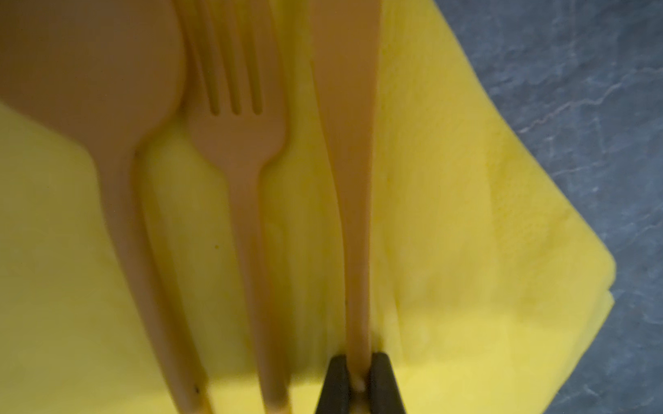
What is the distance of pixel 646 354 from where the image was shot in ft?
0.391

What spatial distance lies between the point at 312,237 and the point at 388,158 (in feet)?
0.101

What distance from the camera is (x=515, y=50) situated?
0.072 meters

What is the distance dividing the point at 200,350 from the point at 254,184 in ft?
0.181

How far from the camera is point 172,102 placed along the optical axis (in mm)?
64

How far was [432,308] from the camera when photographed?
9.3 centimetres

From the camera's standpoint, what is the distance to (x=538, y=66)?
0.074 m

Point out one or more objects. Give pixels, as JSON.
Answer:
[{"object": "knife", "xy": [350, 145]}]

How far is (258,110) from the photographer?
68 millimetres

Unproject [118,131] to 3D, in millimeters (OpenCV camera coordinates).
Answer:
(-47, -15, 65)

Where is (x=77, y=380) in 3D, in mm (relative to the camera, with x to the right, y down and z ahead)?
(-76, 49, 87)

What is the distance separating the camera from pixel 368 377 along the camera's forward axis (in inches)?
3.32

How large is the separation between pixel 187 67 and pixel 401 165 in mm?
56

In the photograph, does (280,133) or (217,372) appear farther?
(217,372)

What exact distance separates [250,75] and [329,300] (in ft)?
0.205

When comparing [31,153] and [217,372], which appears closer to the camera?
[31,153]

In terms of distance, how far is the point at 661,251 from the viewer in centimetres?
10.0
